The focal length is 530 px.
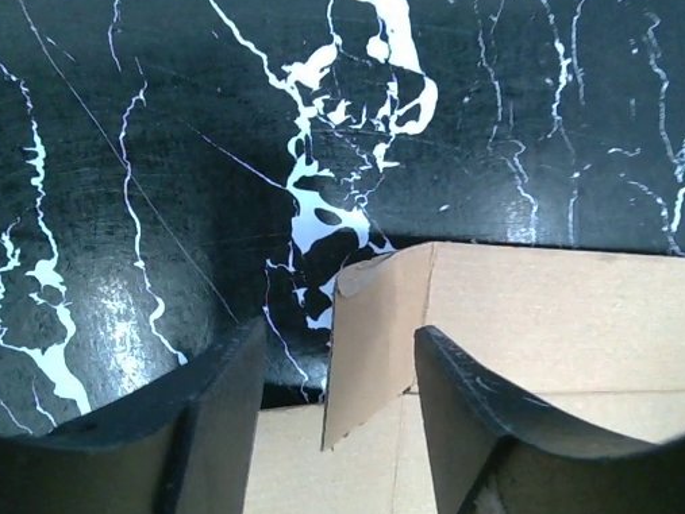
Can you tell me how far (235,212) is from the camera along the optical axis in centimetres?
17.7

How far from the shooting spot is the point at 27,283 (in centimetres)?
16.9

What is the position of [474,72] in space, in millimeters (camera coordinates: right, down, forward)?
(47, -65, 186)

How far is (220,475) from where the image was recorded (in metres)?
0.097

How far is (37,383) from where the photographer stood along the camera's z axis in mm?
174

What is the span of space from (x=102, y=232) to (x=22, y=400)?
0.062 metres

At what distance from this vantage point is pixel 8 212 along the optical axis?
164mm

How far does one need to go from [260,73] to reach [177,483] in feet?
0.444

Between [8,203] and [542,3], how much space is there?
7.53 inches

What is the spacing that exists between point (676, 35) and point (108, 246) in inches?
8.65

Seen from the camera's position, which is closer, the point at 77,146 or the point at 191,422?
the point at 191,422

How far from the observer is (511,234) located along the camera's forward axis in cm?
19.9

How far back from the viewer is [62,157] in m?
0.165

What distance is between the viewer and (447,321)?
7.77 inches

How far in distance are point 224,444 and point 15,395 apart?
113mm

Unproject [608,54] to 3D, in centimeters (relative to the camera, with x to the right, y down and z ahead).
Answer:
(9.9, -7.5, 19.4)

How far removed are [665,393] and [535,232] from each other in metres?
0.096

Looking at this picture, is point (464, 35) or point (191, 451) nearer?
point (191, 451)

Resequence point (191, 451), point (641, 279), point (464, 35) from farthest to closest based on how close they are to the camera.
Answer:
point (641, 279)
point (464, 35)
point (191, 451)

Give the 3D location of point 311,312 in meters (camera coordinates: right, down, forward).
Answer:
(-0.011, 0.020, 0.188)

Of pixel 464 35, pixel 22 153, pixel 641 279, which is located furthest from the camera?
pixel 641 279

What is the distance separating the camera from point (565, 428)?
0.074 meters

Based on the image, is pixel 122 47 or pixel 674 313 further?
pixel 674 313
